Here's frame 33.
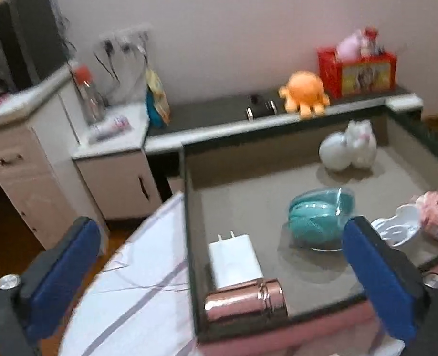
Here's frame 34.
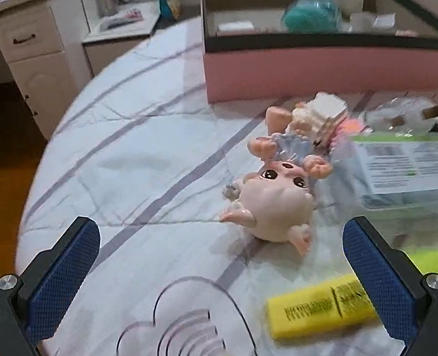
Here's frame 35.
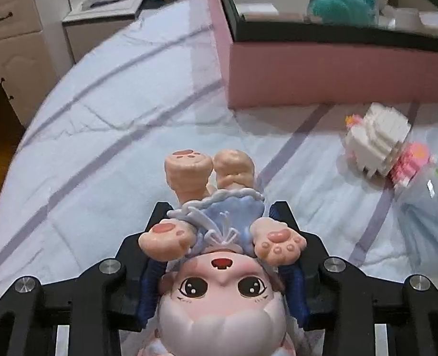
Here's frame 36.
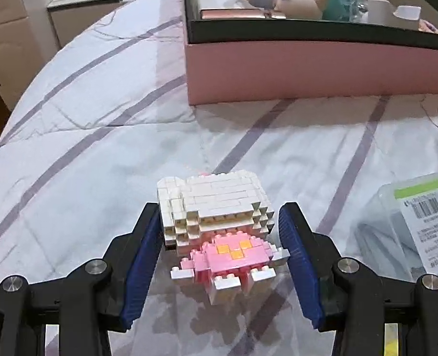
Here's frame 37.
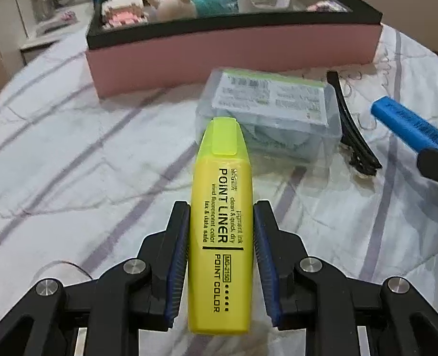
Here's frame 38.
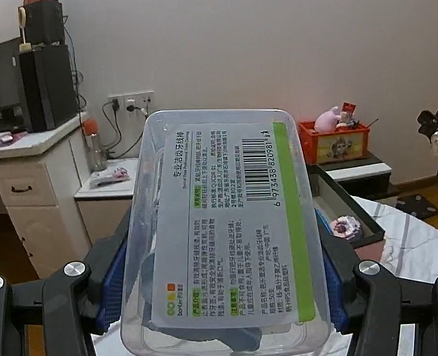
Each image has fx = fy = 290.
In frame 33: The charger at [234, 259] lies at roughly 244 millimeters from the camera.
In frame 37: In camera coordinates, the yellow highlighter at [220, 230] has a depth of 109 millimeters.
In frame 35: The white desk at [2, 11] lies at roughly 647 millimeters from the camera.
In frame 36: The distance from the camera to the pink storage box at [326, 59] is 161 millimeters.
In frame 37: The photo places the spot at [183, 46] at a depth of 212 millimeters.
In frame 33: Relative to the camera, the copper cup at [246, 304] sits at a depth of 189 millimeters.
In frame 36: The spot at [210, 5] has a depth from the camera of 204 millimeters.
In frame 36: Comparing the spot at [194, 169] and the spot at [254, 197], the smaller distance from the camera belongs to the spot at [254, 197].
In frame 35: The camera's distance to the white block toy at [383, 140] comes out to 133 millimeters.
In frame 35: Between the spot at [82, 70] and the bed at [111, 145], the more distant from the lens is the spot at [82, 70].
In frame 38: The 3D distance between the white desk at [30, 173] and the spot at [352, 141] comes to 1434 millimeters.
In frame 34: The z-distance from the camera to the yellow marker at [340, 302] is 118 millimeters.
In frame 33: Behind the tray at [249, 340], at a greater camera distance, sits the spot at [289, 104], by 903 millimeters.
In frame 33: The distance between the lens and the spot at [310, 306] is 218 millimeters.
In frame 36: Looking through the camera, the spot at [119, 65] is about 195 millimeters away.
